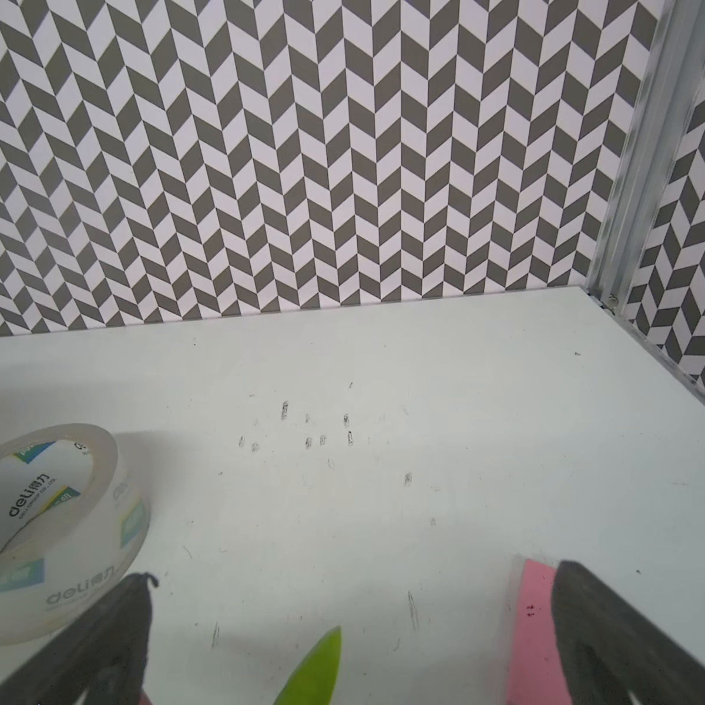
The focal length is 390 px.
**Depth reading at the pink block seen at (526, 667)?**
Estimated at 171mm.

**Tell me which way, left or right, the TCP should go for the pink block seen at (526, 667).**
Right, I think.

